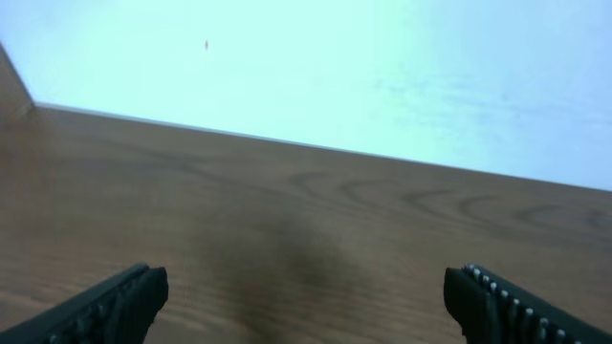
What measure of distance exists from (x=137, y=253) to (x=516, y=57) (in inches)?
23.78

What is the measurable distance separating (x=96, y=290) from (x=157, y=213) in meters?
0.412

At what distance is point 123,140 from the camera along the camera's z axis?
55.0 cm

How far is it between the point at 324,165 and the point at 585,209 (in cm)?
49.1

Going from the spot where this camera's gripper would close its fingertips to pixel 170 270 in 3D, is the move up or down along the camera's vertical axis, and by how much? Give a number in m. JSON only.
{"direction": "down", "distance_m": 0.091}

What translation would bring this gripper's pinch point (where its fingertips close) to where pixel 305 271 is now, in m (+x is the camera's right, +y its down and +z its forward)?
(-0.003, 0.098, 0.316)

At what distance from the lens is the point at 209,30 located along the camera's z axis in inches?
18.51

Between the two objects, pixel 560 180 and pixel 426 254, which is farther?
pixel 560 180

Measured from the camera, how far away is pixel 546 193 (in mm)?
589

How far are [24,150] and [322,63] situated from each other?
0.507 m

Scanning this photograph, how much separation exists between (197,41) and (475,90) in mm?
451

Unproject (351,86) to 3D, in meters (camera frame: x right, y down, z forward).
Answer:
(0.071, -0.142, 0.514)

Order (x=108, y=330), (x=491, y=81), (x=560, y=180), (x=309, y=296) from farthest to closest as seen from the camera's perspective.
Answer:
(x=560, y=180)
(x=491, y=81)
(x=309, y=296)
(x=108, y=330)

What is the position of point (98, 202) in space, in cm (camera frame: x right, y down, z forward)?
(-30.6, 4.4, 44.9)

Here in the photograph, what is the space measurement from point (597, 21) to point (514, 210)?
301mm

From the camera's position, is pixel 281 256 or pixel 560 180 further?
pixel 560 180

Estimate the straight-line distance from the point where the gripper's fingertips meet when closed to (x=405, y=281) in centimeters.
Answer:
36.8

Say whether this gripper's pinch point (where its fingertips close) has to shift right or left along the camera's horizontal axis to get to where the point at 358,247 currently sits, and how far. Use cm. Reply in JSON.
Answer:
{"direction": "right", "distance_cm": 7.3}

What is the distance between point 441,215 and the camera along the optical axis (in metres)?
0.514

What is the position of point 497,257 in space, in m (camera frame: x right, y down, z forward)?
(0.287, 0.129, 0.466)

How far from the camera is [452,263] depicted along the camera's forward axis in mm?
449

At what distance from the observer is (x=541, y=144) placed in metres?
0.558

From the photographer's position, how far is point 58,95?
57.5cm

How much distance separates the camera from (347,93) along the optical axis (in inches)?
20.57

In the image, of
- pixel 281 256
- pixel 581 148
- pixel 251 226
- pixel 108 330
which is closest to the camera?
pixel 108 330

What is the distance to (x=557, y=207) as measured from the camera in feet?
1.850

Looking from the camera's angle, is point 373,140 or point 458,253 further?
point 373,140
